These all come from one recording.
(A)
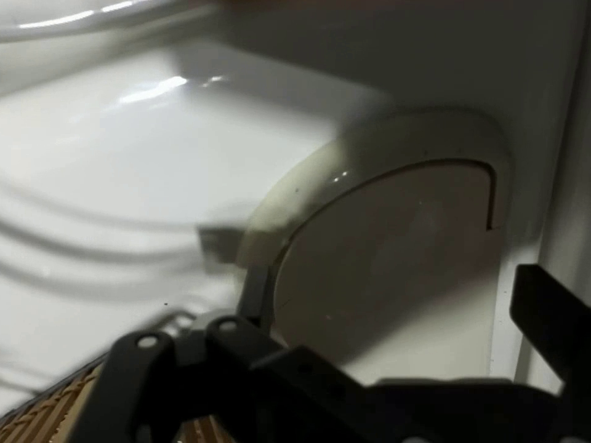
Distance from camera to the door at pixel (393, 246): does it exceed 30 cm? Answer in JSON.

{"answer": false}

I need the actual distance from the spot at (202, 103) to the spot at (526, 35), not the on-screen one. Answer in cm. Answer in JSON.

{"answer_cm": 12.2}

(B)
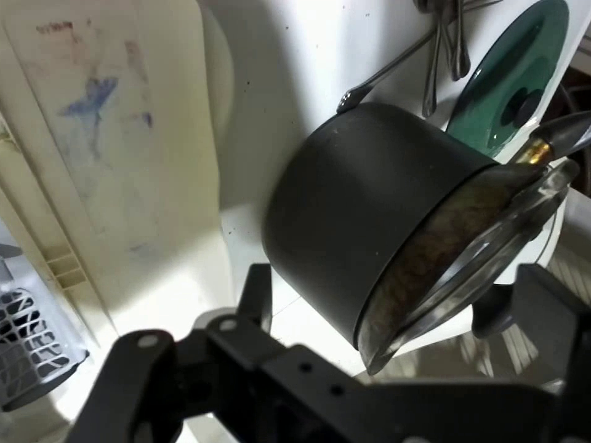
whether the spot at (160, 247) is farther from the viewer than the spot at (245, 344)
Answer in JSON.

{"answer": true}

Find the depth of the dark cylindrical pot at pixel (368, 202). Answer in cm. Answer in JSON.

{"answer_cm": 30.5}

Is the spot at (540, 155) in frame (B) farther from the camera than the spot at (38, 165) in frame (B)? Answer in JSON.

{"answer": true}

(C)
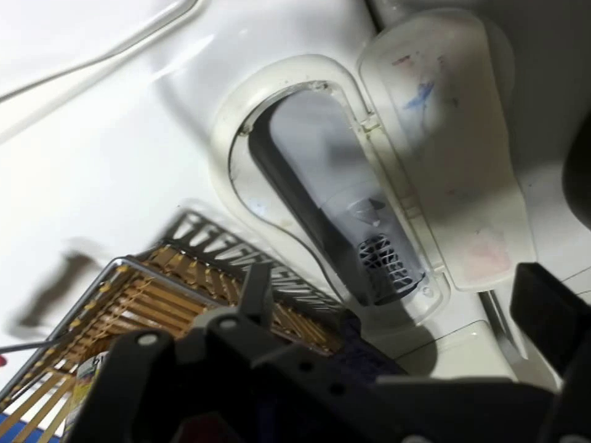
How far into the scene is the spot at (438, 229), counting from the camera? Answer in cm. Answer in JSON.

{"answer_cm": 41.2}

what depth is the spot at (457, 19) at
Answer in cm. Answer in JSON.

{"answer_cm": 30.4}

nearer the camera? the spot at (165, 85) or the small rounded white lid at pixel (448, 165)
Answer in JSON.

{"answer": "spot at (165, 85)"}

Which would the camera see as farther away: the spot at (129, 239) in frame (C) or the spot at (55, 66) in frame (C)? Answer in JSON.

{"answer": "spot at (129, 239) in frame (C)"}

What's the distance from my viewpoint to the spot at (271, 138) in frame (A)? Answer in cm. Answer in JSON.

{"answer_cm": 17.3}

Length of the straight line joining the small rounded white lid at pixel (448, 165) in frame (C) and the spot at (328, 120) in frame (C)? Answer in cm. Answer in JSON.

{"answer_cm": 11.1}

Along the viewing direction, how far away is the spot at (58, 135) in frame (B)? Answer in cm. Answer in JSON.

{"answer_cm": 20.8}

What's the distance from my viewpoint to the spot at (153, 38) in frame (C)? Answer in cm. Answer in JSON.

{"answer_cm": 29.7}

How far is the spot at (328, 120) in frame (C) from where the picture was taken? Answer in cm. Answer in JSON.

{"answer_cm": 34.5}

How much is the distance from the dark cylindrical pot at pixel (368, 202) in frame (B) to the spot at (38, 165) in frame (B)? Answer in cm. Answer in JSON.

{"answer_cm": 19.2}

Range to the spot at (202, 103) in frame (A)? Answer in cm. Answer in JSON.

{"answer_cm": 15.9}

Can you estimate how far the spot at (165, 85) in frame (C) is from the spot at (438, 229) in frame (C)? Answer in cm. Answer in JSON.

{"answer_cm": 26.1}

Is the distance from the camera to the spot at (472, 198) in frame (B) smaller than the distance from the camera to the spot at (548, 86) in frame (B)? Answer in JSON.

{"answer": true}

